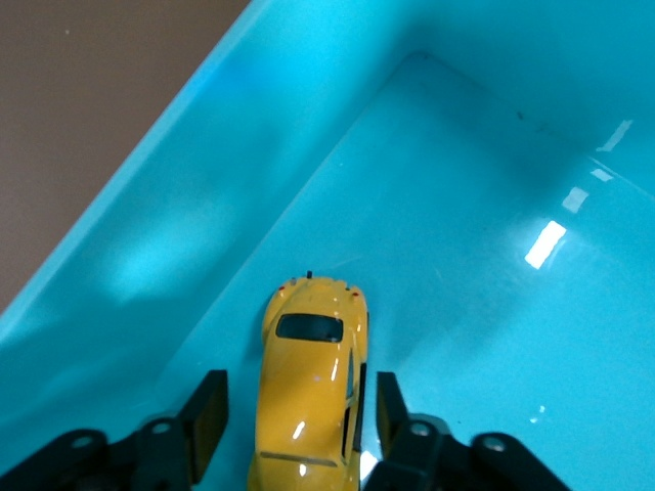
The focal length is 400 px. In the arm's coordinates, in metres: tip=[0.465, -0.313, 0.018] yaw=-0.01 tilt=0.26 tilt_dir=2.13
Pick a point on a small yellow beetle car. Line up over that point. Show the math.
Small yellow beetle car: pixel (309, 389)
Going straight down, the gripper lands at: (303, 391)
Gap right in the image ~ 0.006 m
Gap up in the image ~ 0.005 m
Image right, in the arm's axes = (cos(yaw), sin(yaw)) = (cos(-0.01), sin(-0.01)) = (1.000, -0.010)
Image up, in the arm's axes = (-sin(yaw), cos(yaw)) = (0.010, 1.000)
Move = gap right * image right + gap up * image up = 0.006 * (1.000, -0.010) + 0.005 * (0.010, 1.000) = (0.006, 0.005) m
Target = tip + move = (0.465, -0.313) + (0.006, 0.005) = (0.471, -0.308) m
Length of the move = sqrt(0.006**2 + 0.005**2) = 0.008 m
Already lined up (within 0.02 m)? 0.008 < 0.02, so yes
